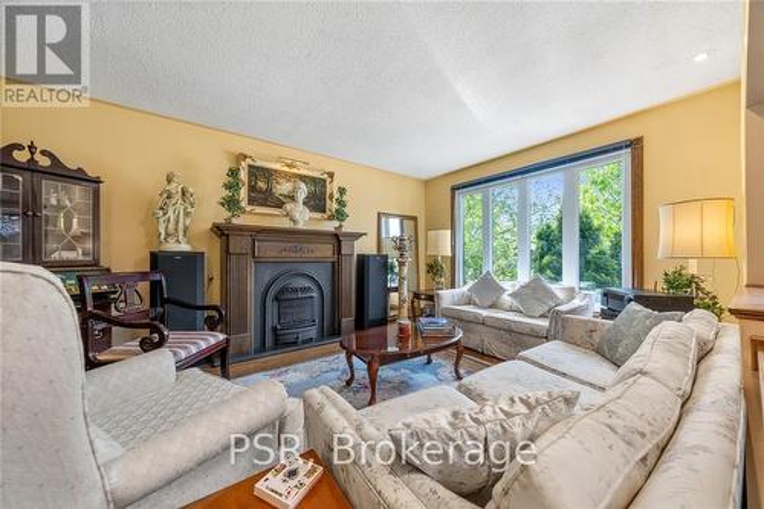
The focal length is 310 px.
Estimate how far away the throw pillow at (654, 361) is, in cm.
101.2
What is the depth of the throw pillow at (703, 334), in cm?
147.5
